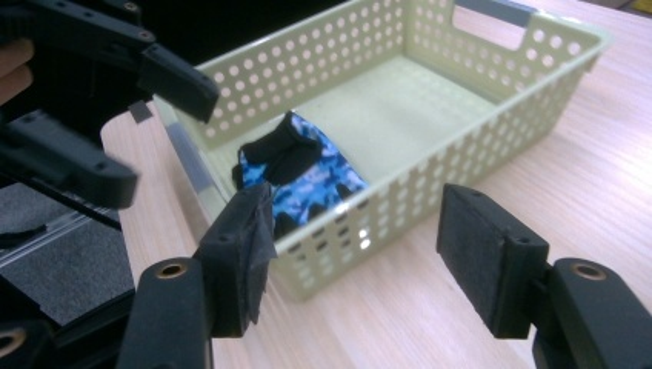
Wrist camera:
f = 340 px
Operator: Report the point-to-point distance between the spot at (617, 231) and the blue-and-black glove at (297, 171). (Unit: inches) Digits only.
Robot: 9.1
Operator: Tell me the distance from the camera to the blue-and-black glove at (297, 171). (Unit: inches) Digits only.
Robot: 10.7
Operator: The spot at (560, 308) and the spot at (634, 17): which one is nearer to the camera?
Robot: spot at (560, 308)
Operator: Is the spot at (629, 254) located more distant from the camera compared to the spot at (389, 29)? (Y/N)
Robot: N.
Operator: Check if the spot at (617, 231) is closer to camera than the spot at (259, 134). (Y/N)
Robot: Y.
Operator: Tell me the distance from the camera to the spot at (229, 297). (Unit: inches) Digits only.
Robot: 2.8
